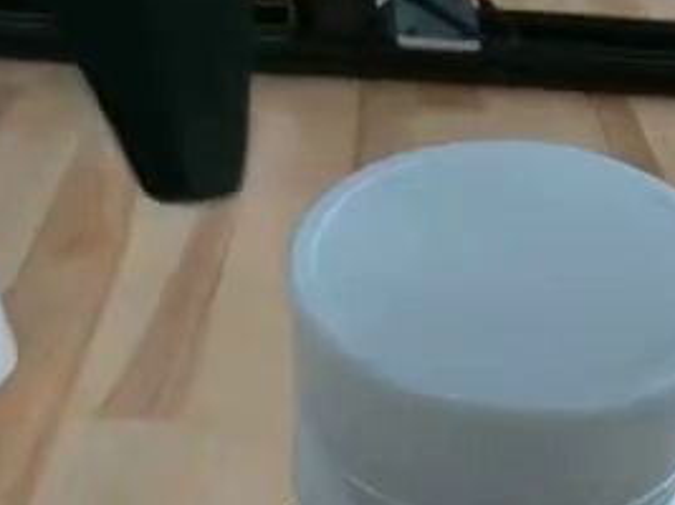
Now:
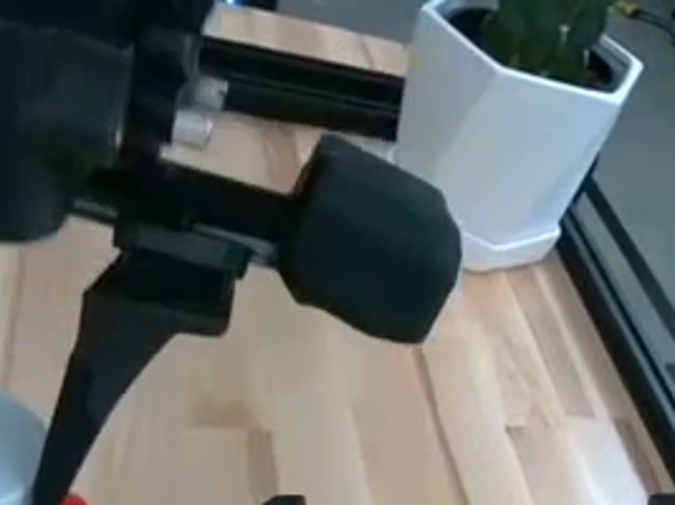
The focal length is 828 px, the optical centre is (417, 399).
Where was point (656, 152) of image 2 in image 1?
out of view
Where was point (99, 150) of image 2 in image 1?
moved
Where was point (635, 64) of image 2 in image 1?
out of view
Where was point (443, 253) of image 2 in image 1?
moved
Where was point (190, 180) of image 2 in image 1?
moved
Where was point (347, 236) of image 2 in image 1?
out of view
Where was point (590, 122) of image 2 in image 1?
out of view
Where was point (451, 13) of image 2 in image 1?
out of view
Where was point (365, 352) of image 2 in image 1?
out of view
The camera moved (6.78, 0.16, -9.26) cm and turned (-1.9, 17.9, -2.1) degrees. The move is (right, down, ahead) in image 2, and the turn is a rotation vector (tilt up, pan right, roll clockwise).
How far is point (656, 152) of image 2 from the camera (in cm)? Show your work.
In image 1: out of view, so can't triangulate
Estimated depth ≈ 296.9 cm
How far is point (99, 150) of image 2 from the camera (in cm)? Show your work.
In image 1: it moved, so can't triangulate
Estimated depth ≈ 11.1 cm
